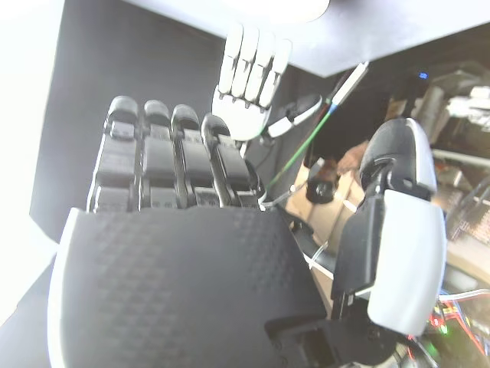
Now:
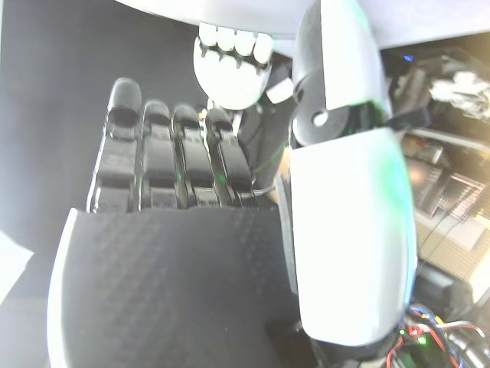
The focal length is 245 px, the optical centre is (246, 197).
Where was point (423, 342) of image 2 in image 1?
[445, 331]
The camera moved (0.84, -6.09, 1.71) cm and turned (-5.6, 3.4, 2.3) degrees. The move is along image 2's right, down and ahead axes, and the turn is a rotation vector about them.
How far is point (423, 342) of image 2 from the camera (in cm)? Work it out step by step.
In image 1: (445, 331)
Lens distortion: too large to triangulate
Depth ≈ 30.8 cm
